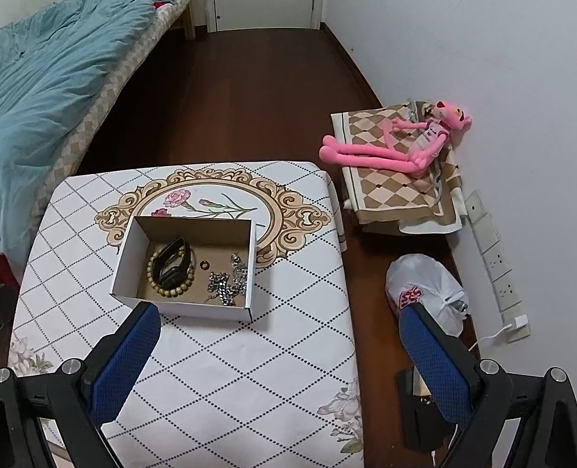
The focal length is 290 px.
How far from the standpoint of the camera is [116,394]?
0.07 metres

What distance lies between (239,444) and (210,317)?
17.6cm

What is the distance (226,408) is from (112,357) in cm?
30.3

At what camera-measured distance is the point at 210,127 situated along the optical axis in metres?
1.25

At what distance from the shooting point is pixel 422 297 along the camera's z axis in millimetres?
674

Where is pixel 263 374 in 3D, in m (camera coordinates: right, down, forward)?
(-0.031, 0.181, 0.339)

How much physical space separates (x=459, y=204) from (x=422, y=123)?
0.28m

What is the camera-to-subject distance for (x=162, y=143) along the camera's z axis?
3.870 ft

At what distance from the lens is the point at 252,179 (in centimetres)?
49.9

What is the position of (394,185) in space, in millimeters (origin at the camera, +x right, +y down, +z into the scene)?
(313, -139, 803)

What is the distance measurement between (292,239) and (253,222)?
0.09 m

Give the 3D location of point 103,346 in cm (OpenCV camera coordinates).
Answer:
(-6.0, 3.7, 7.5)

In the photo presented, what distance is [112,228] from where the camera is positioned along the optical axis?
432mm

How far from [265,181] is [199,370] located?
325mm

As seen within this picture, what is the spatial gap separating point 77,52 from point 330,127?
111.4 cm

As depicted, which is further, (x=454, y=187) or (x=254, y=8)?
(x=254, y=8)

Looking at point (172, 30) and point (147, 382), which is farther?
point (172, 30)

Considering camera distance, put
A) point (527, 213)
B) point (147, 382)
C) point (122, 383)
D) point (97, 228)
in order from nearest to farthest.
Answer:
point (122, 383) → point (147, 382) → point (97, 228) → point (527, 213)

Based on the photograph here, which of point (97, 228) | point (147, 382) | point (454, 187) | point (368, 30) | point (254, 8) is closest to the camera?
point (147, 382)

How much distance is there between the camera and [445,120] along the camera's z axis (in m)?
0.70

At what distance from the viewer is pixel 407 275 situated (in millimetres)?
782

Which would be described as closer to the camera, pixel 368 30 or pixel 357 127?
pixel 357 127

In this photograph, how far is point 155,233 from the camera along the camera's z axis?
401 millimetres
